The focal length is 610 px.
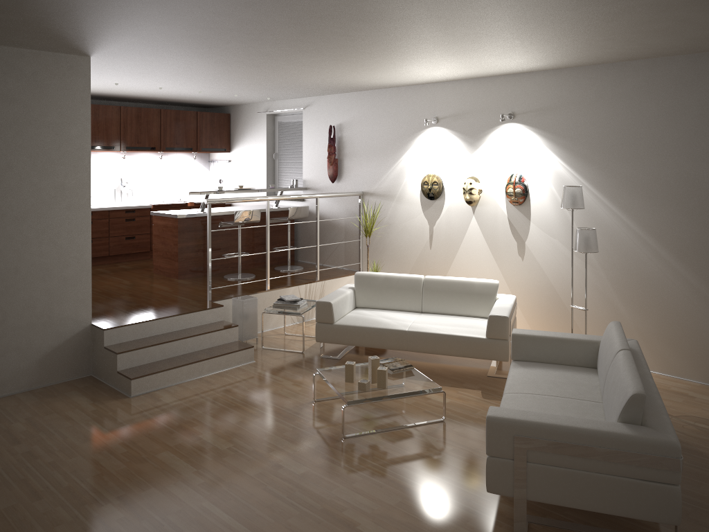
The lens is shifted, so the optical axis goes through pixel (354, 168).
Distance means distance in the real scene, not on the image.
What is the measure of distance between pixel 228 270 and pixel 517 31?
5.11 m

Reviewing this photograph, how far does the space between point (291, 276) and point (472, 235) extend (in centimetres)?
236

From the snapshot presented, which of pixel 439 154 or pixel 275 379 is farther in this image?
pixel 439 154

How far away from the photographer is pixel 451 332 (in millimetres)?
5319

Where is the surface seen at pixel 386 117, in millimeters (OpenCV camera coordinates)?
(394, -644, 7580)

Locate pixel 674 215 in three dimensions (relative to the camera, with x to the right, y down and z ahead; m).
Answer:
(2.79, 0.41, 5.28)

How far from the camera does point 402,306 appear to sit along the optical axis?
6.03 m

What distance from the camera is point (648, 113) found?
5.42 meters

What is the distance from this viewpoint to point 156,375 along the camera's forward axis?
196 inches

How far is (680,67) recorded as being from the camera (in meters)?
5.24

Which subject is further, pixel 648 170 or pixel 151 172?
pixel 151 172

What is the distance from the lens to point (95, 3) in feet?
11.6

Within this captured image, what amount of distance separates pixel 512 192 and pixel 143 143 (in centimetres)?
538

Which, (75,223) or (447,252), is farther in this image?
(447,252)

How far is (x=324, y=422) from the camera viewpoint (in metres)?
4.36

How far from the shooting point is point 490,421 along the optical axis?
308cm

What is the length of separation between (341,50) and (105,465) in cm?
340

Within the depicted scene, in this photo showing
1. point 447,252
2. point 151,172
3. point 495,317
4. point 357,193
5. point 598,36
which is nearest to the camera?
point 598,36

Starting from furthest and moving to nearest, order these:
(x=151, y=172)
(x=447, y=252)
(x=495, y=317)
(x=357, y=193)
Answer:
1. (x=151, y=172)
2. (x=357, y=193)
3. (x=447, y=252)
4. (x=495, y=317)

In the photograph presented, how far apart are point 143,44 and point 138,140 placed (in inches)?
170

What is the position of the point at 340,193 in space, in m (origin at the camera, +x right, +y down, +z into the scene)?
(-0.17, 0.31, 7.58)

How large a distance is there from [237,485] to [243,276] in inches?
159

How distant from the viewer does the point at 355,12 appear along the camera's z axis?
12.3 ft
